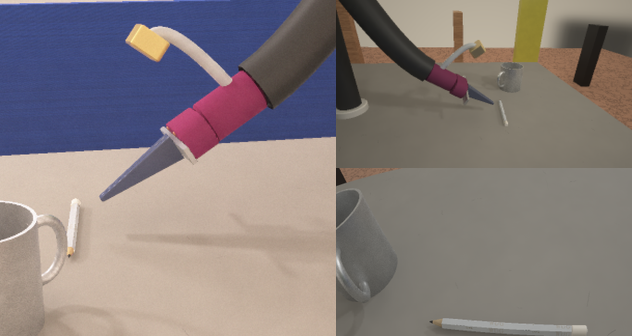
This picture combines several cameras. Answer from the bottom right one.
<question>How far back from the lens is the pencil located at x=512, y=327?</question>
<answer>18.7 centimetres</answer>
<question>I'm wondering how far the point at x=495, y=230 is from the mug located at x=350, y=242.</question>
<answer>16.6 centimetres</answer>
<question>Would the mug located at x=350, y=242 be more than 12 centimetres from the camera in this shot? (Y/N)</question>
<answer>Y</answer>
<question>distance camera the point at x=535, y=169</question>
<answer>37.6 centimetres</answer>
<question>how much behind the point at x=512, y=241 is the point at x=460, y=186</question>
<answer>9.7 centimetres</answer>
